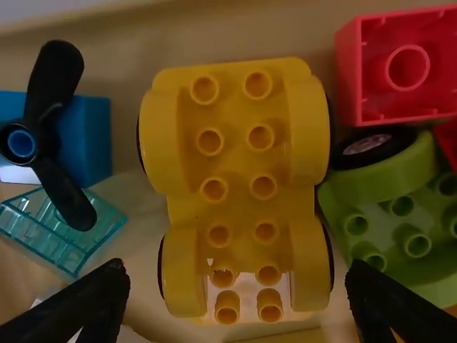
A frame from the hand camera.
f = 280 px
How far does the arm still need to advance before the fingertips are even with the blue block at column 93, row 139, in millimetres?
25 millimetres in the pointing direction.

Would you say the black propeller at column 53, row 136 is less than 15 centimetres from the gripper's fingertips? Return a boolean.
True

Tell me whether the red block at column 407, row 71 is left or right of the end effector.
Right!

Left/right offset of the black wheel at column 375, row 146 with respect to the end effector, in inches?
1.8 inches right, approximately.

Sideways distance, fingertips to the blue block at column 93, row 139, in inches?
Roughly 2.0 inches left.

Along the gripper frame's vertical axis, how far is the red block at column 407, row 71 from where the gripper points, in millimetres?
Go 63 millimetres up.

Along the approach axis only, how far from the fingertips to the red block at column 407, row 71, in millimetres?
25 millimetres.

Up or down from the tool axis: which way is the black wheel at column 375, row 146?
Move the gripper up.

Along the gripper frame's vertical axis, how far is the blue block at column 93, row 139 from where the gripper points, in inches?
Shift 1.6 inches up.

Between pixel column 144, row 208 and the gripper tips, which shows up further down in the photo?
The gripper tips are further down in the photo.

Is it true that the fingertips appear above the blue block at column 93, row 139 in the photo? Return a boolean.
False.

